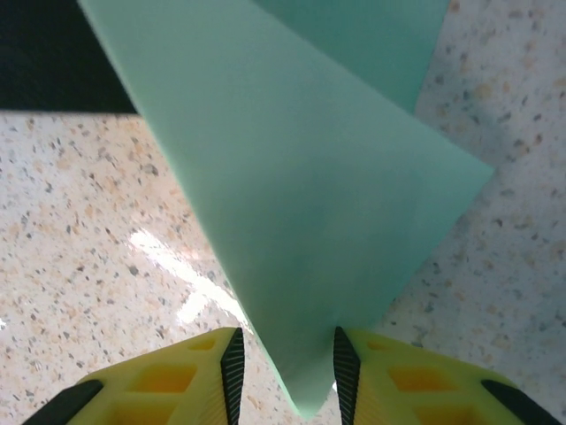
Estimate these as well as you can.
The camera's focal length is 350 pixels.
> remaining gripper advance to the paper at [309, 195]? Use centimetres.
1.9 centimetres
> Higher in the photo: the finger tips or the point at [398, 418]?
the finger tips
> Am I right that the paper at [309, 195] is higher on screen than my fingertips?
yes
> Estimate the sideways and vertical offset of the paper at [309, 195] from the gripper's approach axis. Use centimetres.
0.6 centimetres right / 3.5 centimetres up
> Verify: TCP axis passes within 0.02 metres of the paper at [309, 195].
no
